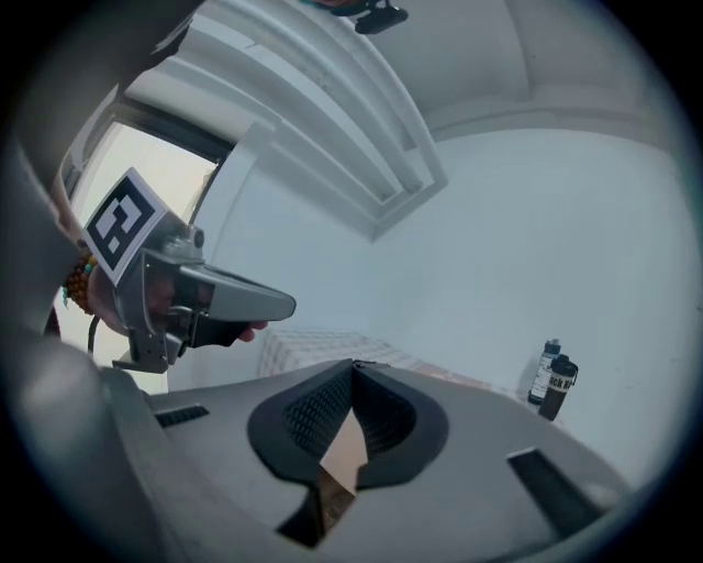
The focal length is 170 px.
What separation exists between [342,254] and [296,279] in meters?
0.360

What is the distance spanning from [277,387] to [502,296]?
0.944 m

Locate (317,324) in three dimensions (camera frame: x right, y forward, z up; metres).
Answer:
(-0.203, 0.969, -0.291)

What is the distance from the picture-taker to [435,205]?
0.996 m

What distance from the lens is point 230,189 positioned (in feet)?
1.746

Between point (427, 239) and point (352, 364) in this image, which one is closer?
point (352, 364)

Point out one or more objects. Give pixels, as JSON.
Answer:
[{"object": "dark tumbler", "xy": [558, 388]}, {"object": "blue cap", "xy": [551, 349]}]

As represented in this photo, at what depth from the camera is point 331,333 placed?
0.971 meters

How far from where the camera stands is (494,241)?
0.701 metres

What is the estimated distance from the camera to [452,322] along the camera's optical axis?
0.759 m

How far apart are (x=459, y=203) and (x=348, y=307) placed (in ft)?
3.281

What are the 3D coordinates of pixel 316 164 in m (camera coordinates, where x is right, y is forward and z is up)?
(-0.209, 0.877, 0.681)

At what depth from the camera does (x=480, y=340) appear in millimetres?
643

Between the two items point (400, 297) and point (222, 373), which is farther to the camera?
point (400, 297)

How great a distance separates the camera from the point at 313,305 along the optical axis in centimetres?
94.1

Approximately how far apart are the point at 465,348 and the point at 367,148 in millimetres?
1326

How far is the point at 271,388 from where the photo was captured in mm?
61

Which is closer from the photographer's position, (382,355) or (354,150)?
(382,355)
